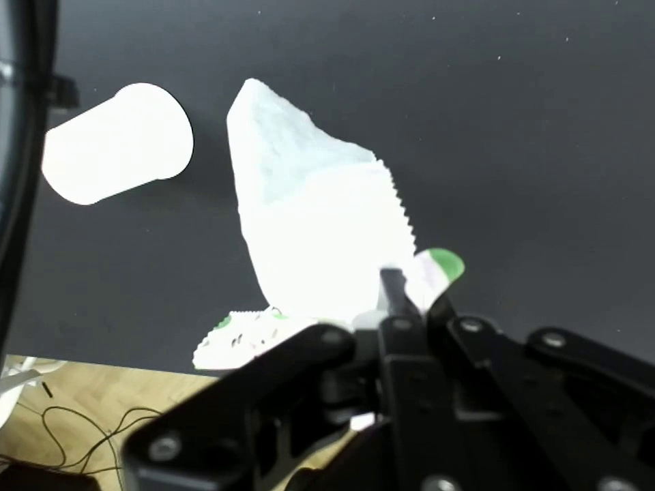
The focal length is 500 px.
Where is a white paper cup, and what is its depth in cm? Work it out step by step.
Location: (121, 147)
Endpoints: (101, 103), (130, 188)
Size in the image = √((130 - 101)² + (188 - 103)²) = 90 px
Actual size ≈ 7.9 cm
Depth = focal length × actual size / size in the image = 500 × 7.9 / 90 = 43.9 cm
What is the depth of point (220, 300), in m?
0.549
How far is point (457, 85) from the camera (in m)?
0.389
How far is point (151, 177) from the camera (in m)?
0.459
